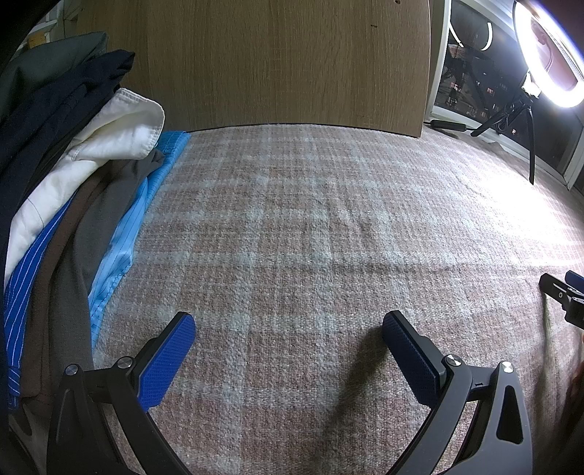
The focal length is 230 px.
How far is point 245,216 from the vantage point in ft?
0.543

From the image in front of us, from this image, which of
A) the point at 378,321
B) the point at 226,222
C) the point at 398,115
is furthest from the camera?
the point at 398,115

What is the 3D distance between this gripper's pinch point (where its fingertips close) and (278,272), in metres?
0.022

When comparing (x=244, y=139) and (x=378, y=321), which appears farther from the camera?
(x=244, y=139)

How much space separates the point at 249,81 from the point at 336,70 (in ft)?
0.351

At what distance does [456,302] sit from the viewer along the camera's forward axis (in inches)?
4.74

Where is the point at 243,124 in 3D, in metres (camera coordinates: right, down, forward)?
(-0.061, -0.165, 0.264)

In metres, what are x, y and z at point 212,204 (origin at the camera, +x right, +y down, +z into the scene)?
(-0.062, -0.035, 0.173)

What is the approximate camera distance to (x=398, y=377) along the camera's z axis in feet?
0.321

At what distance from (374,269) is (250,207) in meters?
0.101

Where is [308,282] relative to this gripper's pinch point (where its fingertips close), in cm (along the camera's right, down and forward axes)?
(1.2, -1.4, 0.4)

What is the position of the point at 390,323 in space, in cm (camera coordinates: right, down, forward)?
(5.4, 4.0, 10.6)

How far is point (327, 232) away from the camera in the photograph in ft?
0.507

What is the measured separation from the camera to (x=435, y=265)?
0.137 meters

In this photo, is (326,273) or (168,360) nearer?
(168,360)

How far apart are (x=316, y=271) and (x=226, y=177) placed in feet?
0.403

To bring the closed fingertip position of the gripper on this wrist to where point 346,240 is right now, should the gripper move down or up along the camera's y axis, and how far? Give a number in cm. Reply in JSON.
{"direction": "up", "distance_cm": 3.9}

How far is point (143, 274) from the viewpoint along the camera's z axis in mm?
136

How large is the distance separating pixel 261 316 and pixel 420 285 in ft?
0.343

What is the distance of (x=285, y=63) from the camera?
0.199 m

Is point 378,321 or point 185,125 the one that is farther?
point 185,125

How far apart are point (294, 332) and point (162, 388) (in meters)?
0.075

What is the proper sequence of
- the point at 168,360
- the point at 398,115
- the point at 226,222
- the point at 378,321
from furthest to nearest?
the point at 398,115, the point at 226,222, the point at 378,321, the point at 168,360

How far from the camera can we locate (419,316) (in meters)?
0.118

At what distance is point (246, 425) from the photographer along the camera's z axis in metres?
0.085

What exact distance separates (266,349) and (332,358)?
3.6 cm

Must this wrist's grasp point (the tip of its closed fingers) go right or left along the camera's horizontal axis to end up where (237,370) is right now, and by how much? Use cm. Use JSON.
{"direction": "left", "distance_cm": 2.7}
